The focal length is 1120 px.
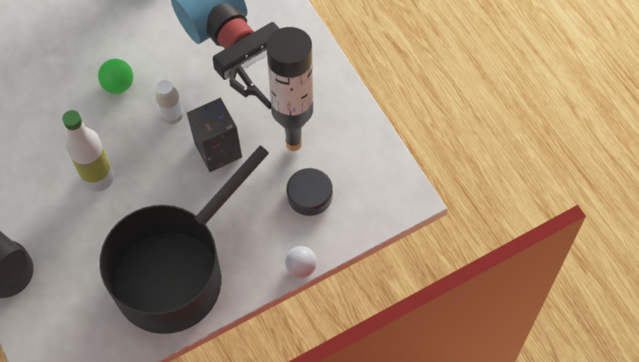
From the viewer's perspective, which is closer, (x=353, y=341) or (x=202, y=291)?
(x=353, y=341)

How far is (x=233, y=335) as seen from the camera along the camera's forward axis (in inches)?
103.08

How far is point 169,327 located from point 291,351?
2.321 ft

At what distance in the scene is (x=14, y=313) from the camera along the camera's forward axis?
1987 millimetres

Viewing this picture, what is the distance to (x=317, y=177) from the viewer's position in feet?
6.732

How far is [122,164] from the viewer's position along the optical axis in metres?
2.110

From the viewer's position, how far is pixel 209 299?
1.938m

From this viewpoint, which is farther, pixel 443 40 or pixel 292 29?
pixel 443 40

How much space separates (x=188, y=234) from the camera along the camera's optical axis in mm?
2033

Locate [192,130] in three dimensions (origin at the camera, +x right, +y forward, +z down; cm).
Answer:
(-23.3, 205.6, -9.2)

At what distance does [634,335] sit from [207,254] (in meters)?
1.120

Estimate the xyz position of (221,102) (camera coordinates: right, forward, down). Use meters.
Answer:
(-0.176, 2.022, -0.141)

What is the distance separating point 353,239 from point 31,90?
0.702 metres

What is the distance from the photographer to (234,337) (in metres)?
2.617

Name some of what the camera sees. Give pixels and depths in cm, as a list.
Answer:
- bottle [87, 154]: 195.9 cm

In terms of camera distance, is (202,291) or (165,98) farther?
(165,98)

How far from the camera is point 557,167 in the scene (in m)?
2.791

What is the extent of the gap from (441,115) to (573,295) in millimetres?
566
